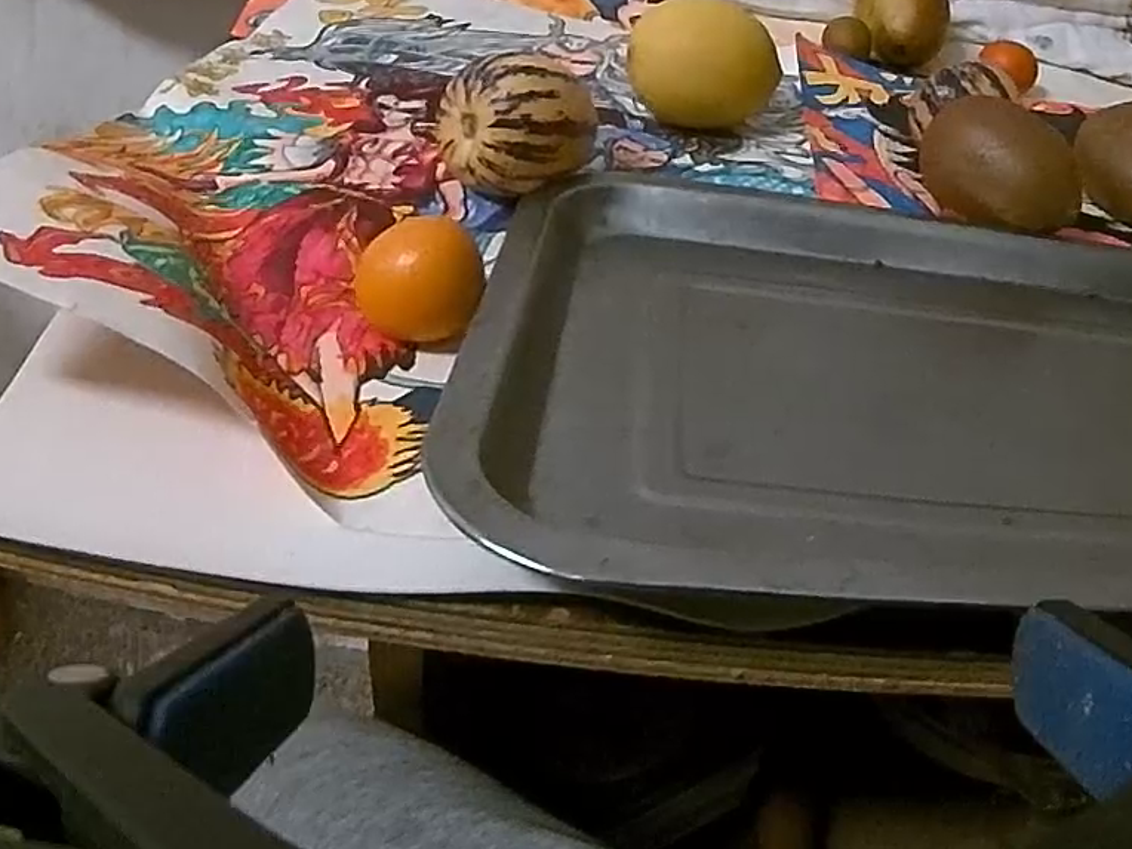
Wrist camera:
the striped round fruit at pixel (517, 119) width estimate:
54 mm.
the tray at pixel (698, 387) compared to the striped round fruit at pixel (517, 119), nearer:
The tray.
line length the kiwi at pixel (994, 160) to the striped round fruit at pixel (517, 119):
171 mm.
